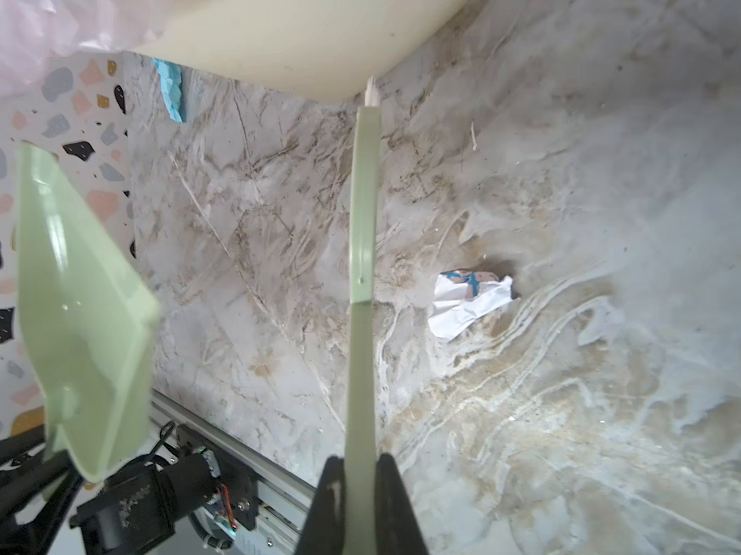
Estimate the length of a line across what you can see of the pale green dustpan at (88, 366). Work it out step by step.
True span ≈ 11.6 cm
Opposite edges: (86, 204), (91, 481)
Span in pixels = √((91 − 86)² + (481 − 204)²) = 277 px
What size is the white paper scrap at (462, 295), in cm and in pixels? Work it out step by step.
True span ≈ 5.6 cm
Opposite edges: (429, 317), (495, 274)
Span in pixels = √((495 − 429)² + (317 − 274)²) = 79 px
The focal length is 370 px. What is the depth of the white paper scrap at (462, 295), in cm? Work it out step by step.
Depth = focal length × true span ÷ span in pixels = 370 × 5.6 ÷ 79 = 26.2 cm
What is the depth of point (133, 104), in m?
0.609
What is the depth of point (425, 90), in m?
0.272
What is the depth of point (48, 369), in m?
0.200
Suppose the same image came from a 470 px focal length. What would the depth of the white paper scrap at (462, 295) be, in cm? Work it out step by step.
Depth = focal length × true span ÷ span in pixels = 470 × 5.6 ÷ 79 = 33.3 cm
